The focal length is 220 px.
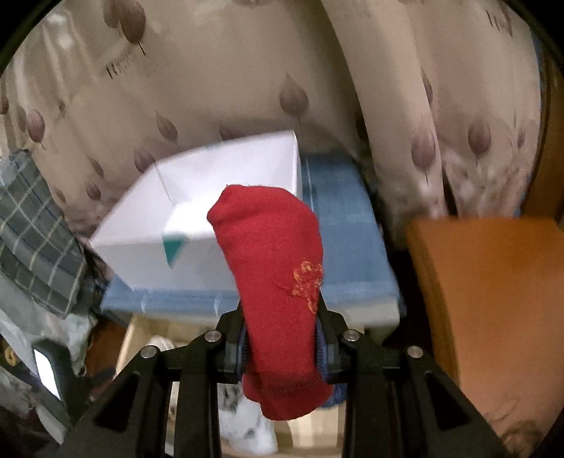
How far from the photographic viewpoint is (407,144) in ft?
0.837

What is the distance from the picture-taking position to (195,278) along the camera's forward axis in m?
0.239

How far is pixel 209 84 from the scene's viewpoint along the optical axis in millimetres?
304

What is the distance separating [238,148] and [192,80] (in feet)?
0.563

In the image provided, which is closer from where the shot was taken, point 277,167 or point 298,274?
point 298,274

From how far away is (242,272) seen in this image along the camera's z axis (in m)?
0.094

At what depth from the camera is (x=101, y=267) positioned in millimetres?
688

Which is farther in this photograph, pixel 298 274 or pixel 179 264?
pixel 179 264

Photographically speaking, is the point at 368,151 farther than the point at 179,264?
Yes

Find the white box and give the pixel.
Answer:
(212,197)

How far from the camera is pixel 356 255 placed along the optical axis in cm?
26.8

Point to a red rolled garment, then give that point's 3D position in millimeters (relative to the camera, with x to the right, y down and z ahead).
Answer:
[275,282], at (-3, 20, 92)

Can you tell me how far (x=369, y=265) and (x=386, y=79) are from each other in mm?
250

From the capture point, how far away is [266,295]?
90mm

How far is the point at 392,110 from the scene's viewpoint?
0.230 metres

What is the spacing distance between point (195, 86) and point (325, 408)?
609mm

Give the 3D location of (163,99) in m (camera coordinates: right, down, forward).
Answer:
(-0.242, -0.280, 0.326)

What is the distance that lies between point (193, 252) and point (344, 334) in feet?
0.558

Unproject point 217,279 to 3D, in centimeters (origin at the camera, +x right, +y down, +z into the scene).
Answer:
(-7.4, 5.0, 23.8)
